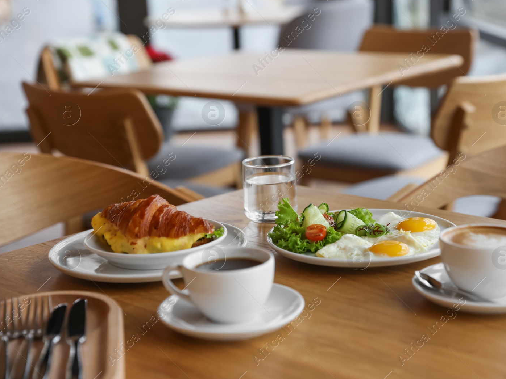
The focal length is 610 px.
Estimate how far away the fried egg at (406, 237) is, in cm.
78.4
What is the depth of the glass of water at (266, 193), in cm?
94.5
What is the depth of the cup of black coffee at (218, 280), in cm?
56.2
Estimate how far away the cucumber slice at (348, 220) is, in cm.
78.7
